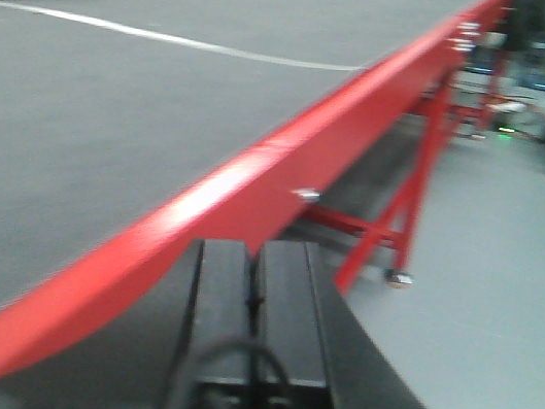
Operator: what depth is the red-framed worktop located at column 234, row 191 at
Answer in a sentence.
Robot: It's about 0.401 meters away.
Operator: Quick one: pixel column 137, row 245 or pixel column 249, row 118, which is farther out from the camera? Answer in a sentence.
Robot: Pixel column 249, row 118 is the farther one.
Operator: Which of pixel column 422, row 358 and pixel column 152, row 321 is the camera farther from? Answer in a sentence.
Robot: Pixel column 422, row 358 is deeper.
